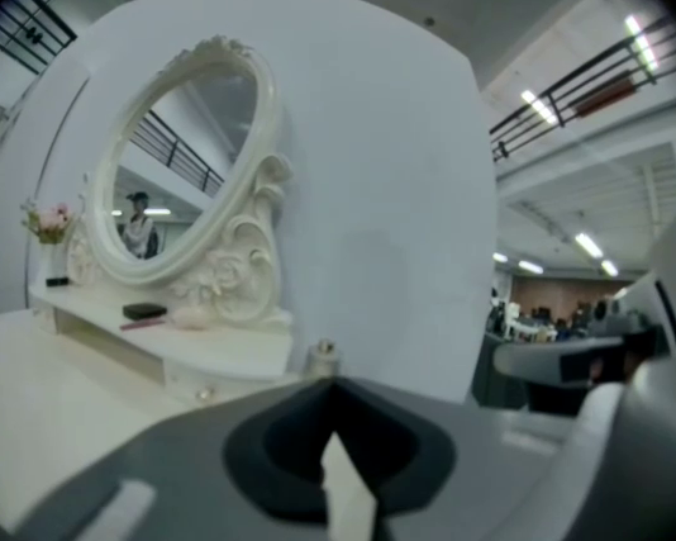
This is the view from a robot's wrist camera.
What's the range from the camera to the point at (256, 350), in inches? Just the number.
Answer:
9.9
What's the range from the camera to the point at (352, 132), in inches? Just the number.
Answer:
16.3
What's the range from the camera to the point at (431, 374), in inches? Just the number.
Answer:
16.9
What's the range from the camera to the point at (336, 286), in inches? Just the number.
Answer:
15.7
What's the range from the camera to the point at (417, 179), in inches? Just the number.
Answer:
17.1
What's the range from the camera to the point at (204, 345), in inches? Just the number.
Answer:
9.0
